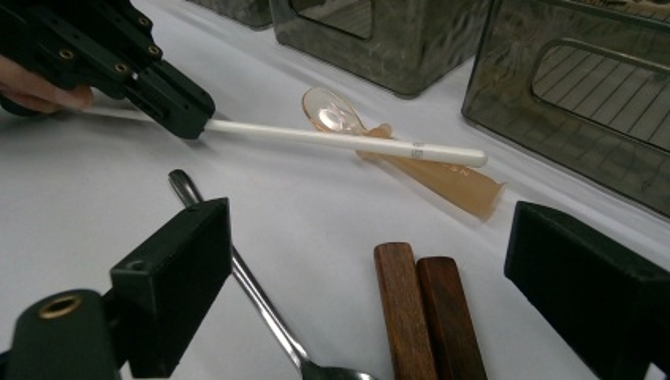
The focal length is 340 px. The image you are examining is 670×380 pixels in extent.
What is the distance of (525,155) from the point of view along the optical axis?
191 mm

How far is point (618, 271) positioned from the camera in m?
0.062

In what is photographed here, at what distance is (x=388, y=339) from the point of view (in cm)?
12.5

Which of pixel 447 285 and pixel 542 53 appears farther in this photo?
pixel 542 53

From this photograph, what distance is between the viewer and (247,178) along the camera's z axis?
0.194 m

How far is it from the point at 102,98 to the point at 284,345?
0.236m

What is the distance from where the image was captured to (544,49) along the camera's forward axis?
15.7 centimetres

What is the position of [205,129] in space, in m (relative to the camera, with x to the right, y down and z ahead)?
(-0.078, -0.036, 0.205)

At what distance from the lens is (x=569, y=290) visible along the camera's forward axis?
0.073 metres

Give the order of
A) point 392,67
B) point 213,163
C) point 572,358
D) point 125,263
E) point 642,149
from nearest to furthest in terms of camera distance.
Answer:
point 125,263
point 572,358
point 642,149
point 213,163
point 392,67

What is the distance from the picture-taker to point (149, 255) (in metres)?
0.064

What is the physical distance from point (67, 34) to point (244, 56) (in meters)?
0.142

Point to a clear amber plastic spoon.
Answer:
(450, 184)

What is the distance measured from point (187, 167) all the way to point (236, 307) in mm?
99

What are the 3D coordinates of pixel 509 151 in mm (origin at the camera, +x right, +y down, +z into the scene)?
(98, -22, 194)

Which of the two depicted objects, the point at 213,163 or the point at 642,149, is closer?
the point at 642,149

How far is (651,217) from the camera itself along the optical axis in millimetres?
159
